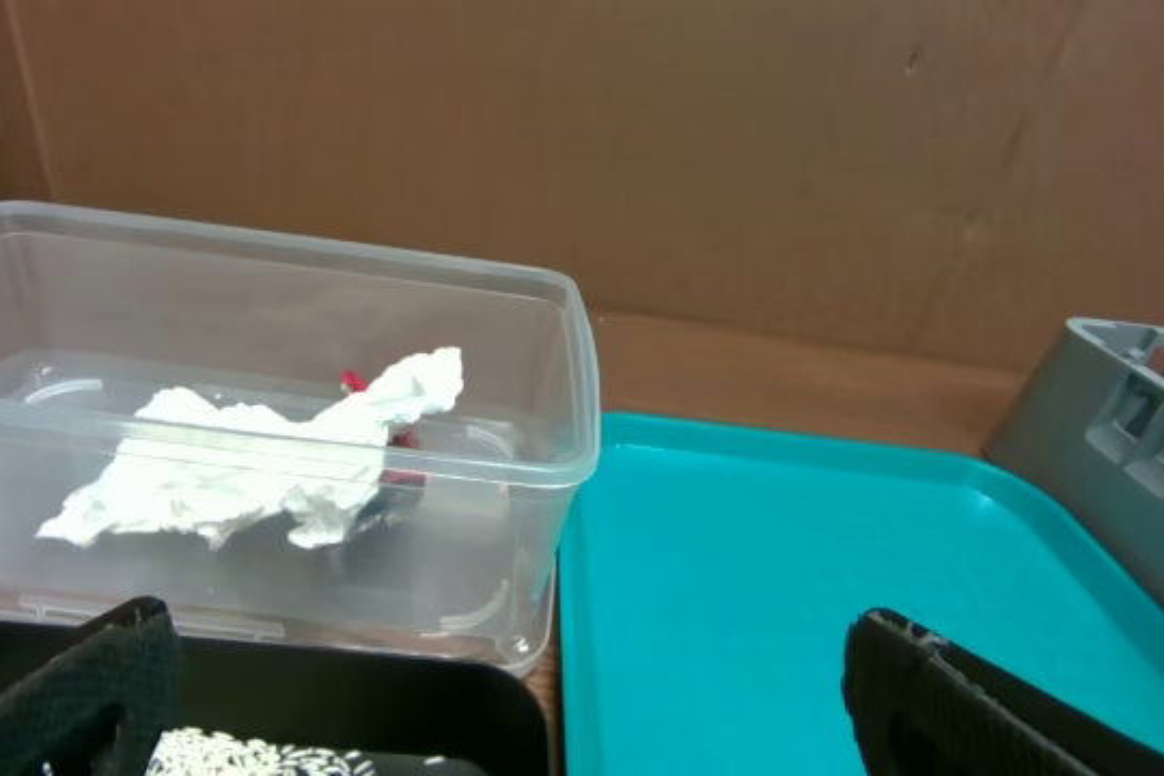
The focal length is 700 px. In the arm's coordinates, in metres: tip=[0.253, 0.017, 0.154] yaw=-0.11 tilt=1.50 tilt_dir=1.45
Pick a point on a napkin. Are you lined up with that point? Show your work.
Napkin: at (255, 466)
Spot straight below the gripper: below the image
Gap right in the image: about -0.075 m
Gap up in the image: about 0.124 m
Image right, in the arm's axes = (cos(yaw), sin(yaw)) = (cos(-0.11), sin(-0.11)) = (0.994, -0.110)
Image up, in the arm's axes = (-sin(yaw), cos(yaw)) = (0.110, 0.994)
Move = gap right * image right + gap up * image up = -0.075 * (0.994, -0.110) + 0.124 * (0.110, 0.994) = (-0.061, 0.132) m
New position = tip + move = (0.253, 0.017) + (-0.061, 0.132) = (0.192, 0.149) m
Distance to move = sqrt((-0.061)^2 + 0.132^2) = 0.145 m
Lined up (within 0.02 m)? 0.145 >= 0.02, so no
